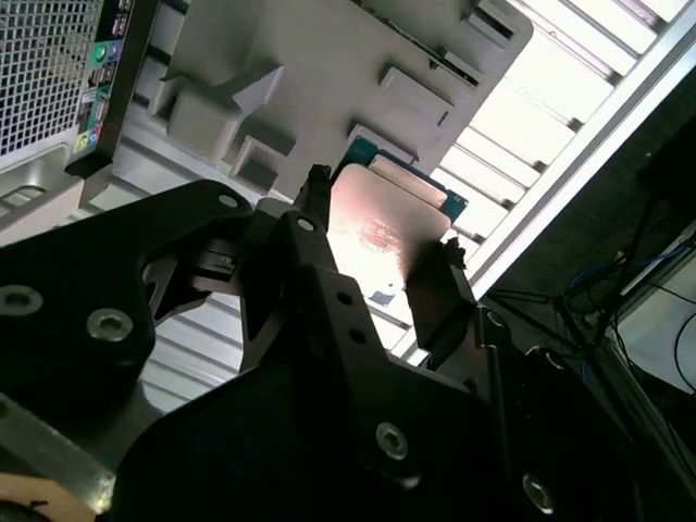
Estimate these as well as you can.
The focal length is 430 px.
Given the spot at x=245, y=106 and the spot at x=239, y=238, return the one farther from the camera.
The spot at x=245, y=106.

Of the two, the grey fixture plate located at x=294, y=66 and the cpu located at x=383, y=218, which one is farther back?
The grey fixture plate.

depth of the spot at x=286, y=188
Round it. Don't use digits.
Thirty-seven centimetres.

